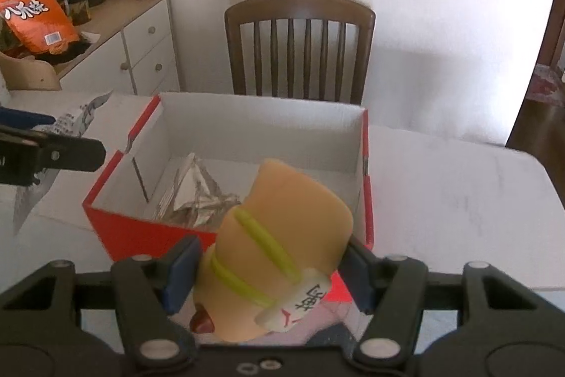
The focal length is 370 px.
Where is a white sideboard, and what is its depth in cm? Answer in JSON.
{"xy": [129, 47], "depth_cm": 99.4}
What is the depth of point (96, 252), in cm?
41.2
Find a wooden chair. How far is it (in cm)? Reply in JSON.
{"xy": [300, 47], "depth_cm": 116.5}
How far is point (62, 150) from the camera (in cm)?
16.0
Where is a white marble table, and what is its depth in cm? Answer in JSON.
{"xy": [456, 193], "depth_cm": 47.6}
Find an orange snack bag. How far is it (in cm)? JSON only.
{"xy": [29, 12], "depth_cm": 64.2}
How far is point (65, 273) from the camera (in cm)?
7.8
